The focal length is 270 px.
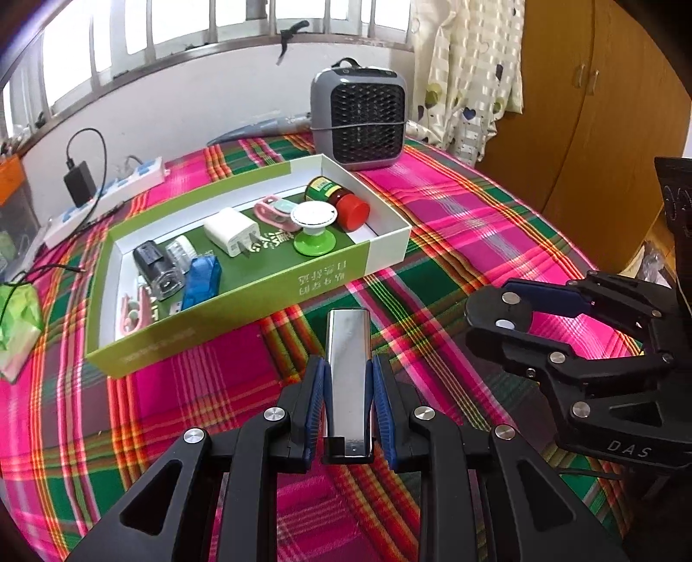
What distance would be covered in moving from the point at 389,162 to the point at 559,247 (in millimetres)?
237

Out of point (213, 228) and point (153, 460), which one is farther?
point (213, 228)

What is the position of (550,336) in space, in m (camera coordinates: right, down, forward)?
(0.163, 0.034, 0.163)

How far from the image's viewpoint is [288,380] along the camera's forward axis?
0.468 feet

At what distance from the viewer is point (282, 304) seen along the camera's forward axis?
0.17 meters

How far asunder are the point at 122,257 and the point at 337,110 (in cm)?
27.0

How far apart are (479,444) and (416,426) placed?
0.070 feet

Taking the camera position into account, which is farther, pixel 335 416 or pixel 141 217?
pixel 141 217

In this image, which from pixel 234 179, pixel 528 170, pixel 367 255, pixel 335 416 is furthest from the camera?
pixel 528 170

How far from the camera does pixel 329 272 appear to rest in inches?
6.59

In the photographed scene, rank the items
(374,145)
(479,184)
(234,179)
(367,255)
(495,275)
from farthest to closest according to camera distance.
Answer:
(479,184) → (374,145) → (234,179) → (495,275) → (367,255)

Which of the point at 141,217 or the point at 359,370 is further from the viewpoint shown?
the point at 141,217

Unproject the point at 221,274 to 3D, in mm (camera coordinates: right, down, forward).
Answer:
(-94, -15, 188)

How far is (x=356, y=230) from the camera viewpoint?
0.23 metres

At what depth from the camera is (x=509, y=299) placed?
0.12 m

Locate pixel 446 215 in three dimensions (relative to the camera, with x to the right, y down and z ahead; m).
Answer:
(0.105, -0.082, 0.253)

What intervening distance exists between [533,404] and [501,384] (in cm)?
2.9

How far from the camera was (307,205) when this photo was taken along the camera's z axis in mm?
192

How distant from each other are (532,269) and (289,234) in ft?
0.75

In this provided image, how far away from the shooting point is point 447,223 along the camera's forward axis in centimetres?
24.3

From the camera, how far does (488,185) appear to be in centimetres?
31.4

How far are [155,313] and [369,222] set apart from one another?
0.625 feet

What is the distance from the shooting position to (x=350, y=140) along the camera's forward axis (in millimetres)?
262
